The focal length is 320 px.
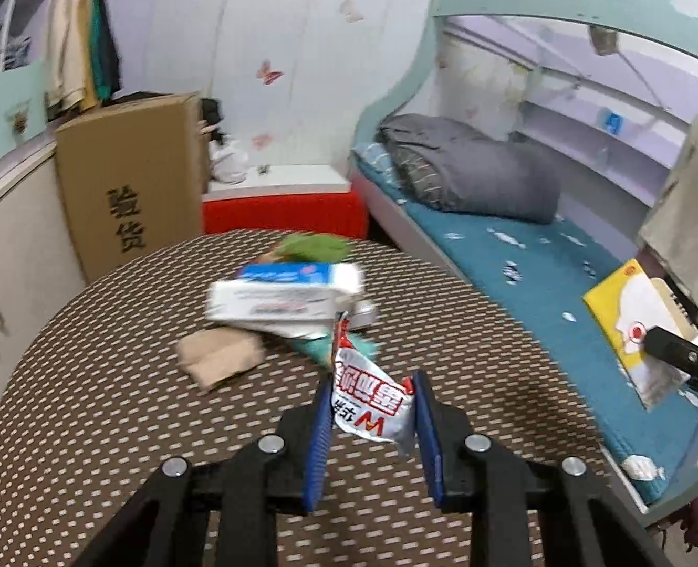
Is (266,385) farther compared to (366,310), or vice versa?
(366,310)

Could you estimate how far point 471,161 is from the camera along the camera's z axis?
1.265 meters

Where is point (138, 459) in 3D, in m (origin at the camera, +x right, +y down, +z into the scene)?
(-0.149, 0.118, 0.164)

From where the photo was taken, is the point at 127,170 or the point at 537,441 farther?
the point at 127,170

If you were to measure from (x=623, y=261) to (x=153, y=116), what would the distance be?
2.185 m

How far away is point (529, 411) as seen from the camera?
0.239 meters

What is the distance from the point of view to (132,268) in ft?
1.043

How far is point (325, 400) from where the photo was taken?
0.331ft

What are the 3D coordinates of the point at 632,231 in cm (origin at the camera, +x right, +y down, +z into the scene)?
(153.0, -31.6, 124.1)

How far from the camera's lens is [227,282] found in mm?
240

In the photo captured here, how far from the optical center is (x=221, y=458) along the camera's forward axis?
0.594 feet

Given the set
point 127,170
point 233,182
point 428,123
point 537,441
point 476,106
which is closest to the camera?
point 537,441

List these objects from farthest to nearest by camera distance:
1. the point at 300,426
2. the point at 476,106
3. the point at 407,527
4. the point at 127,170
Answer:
the point at 476,106
the point at 127,170
the point at 407,527
the point at 300,426

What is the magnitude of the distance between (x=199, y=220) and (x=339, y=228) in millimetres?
721

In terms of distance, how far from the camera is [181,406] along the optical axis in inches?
8.11

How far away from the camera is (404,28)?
130.3 cm

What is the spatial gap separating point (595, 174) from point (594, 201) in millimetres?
171

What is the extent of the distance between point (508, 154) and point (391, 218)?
67.8 cm

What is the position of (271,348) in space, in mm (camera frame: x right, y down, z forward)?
(-66, 54, 264)

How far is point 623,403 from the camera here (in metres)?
0.562

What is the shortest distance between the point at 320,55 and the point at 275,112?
0.365 m

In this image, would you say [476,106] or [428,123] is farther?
[476,106]

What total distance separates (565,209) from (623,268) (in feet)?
6.470
